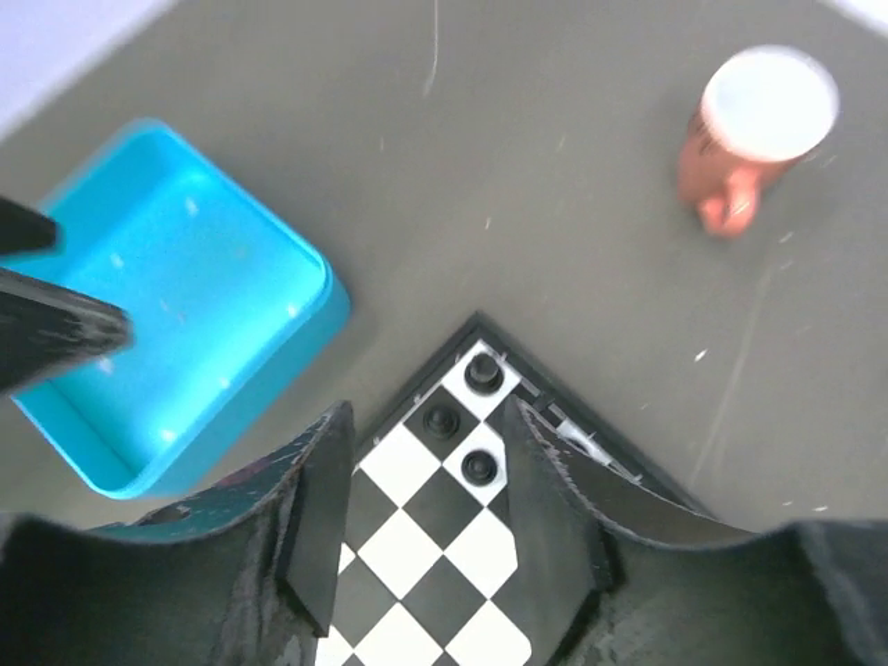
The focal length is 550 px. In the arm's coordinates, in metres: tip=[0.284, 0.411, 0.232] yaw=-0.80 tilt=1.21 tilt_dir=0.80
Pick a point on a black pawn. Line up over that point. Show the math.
Black pawn: pixel (482, 371)
Spot straight below the gripper: (452, 474)
Gap right in the image: about 0.018 m
Gap up in the image: about 0.059 m
Image right, in the arm's axes = (cos(yaw), sin(yaw)) = (cos(-0.80), sin(-0.80)) = (0.697, -0.717)
Image up, in the arm's axes = (-sin(yaw), cos(yaw)) = (0.717, 0.697)
Move = gap right * image right + gap up * image up = 0.018 * (0.697, -0.717) + 0.059 * (0.717, 0.697) = (0.055, 0.028) m
Target = tip + move = (0.284, 0.411) + (0.055, 0.028) = (0.339, 0.439) m
Length of the move = sqrt(0.055^2 + 0.028^2) = 0.062 m
Lined up before the move (within 0.02 m)? 0.062 >= 0.02, so no
